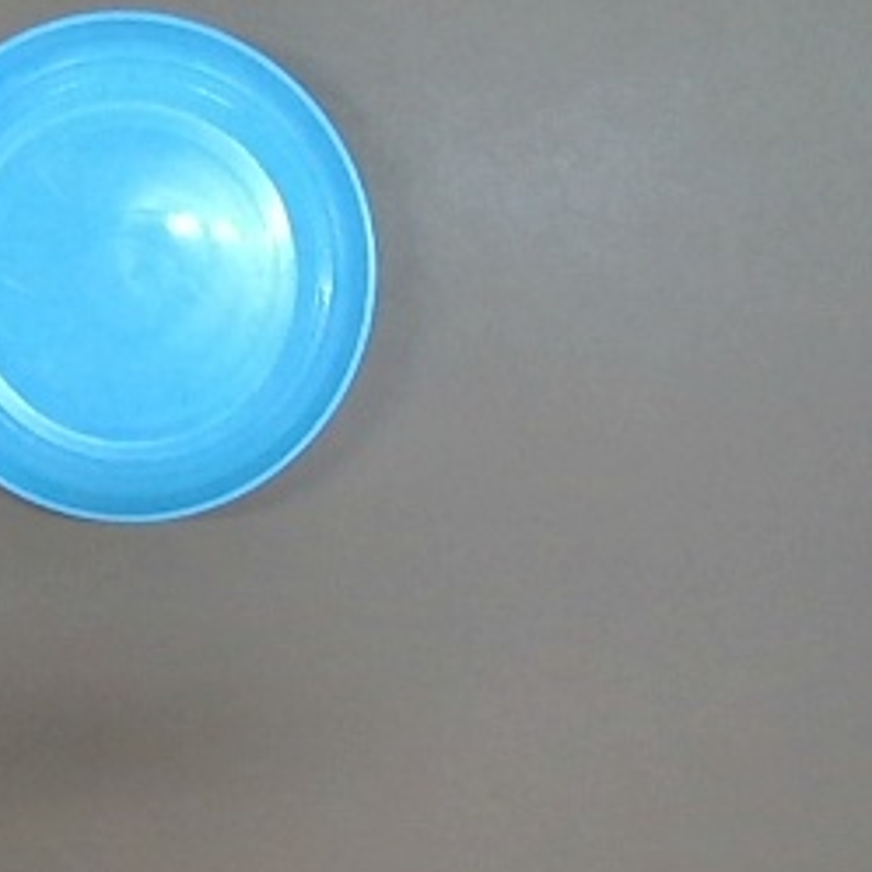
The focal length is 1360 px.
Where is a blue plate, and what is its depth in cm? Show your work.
Pixel: (124, 236)
Edge pixels: (126, 15), (126, 520)
Span in pixels = 520 - 15 = 505 px
Physical span ≈ 19.7 cm
Depth = focal length × physical span / span in pixels = 1360 × 19.7 / 505 = 53.1 cm
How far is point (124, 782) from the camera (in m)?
0.604
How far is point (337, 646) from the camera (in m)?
0.590
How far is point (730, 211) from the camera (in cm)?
55.1
